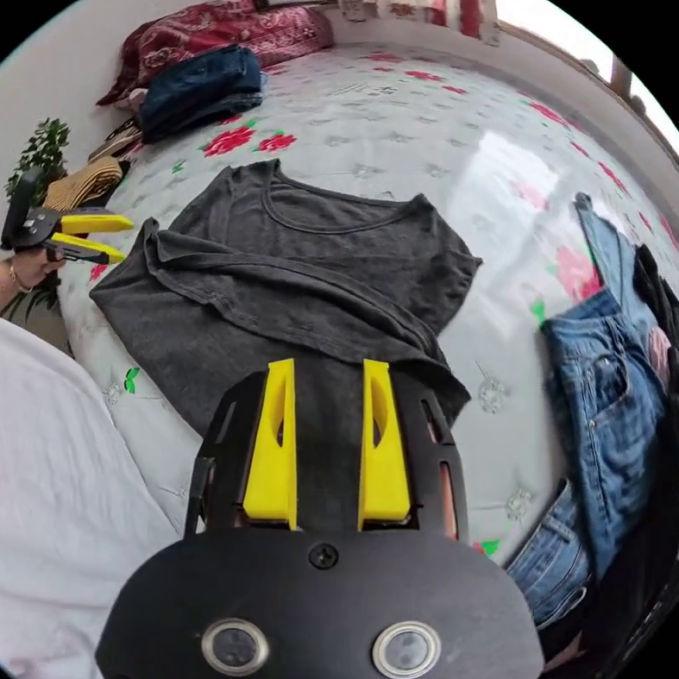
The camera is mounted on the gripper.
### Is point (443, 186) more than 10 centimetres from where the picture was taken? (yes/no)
Yes.

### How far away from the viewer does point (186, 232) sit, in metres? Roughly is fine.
0.32

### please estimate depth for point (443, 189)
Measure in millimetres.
312

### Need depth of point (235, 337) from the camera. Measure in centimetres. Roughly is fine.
25

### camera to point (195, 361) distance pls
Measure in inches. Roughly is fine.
10

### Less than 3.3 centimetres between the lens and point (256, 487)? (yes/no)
No.

